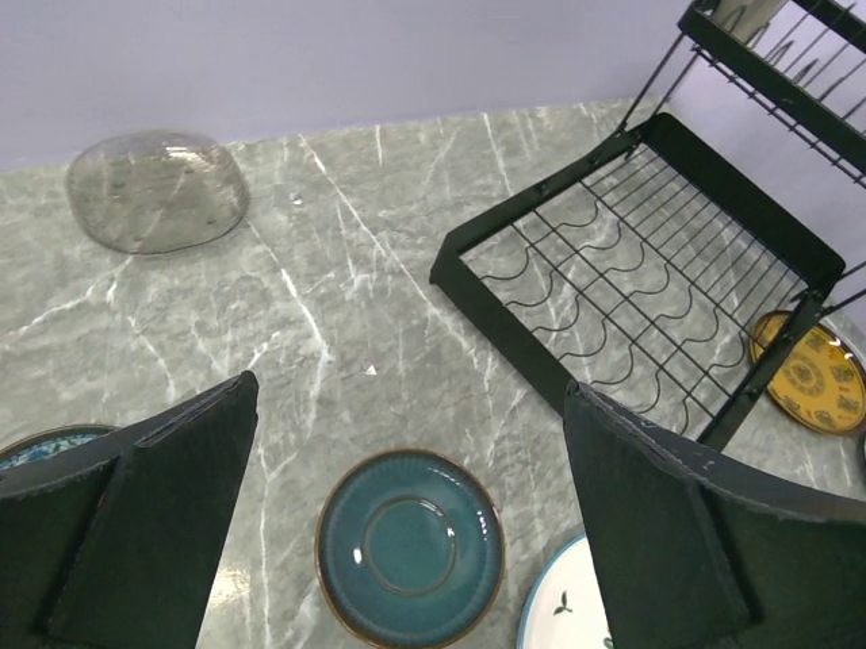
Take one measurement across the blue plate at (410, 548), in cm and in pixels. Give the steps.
True span: about 13.9 cm
Edges: (315, 548), (502, 548)
Span in pixels = 502 - 315 = 187 px
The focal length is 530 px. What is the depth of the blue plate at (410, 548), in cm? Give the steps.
Depth = focal length * true span / span in pixels = 530 * 13.9 / 187 = 39.4 cm
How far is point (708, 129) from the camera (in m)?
0.788
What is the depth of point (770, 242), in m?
0.645
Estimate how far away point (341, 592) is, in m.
0.362
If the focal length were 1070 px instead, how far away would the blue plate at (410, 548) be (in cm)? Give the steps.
Depth = focal length * true span / span in pixels = 1070 * 13.9 / 187 = 79.5 cm
